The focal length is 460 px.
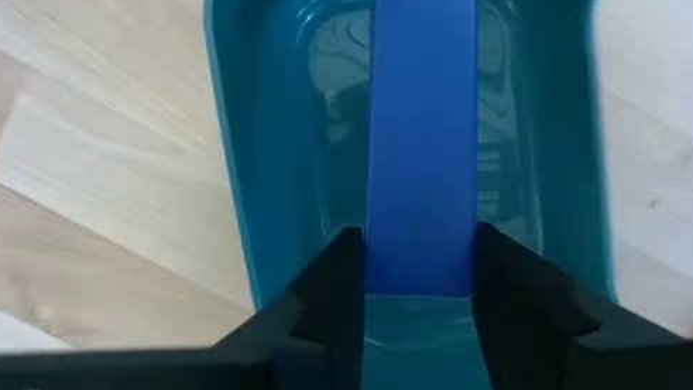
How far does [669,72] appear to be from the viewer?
6.30 inches

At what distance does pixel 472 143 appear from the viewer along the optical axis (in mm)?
97

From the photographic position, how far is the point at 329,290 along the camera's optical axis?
0.240 feet

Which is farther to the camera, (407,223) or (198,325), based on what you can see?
(198,325)

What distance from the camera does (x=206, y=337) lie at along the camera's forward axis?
18.9 centimetres

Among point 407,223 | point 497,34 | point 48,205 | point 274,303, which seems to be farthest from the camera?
point 48,205

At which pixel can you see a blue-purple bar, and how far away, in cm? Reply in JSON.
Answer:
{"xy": [421, 117], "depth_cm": 9.8}

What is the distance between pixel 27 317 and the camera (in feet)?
0.632

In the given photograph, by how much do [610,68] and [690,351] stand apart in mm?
154

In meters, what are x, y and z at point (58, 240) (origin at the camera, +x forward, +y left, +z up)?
(0.186, 0.113, -0.018)

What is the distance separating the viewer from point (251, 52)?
0.144 metres

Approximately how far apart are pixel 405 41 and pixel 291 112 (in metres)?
0.074

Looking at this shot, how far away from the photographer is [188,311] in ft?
0.616

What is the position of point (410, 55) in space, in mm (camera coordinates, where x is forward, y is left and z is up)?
(98, -14, 30)

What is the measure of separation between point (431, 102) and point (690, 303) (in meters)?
0.155

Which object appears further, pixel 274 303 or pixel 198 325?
pixel 198 325

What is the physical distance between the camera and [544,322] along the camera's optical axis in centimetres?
6.4

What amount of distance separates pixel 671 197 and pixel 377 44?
0.464ft
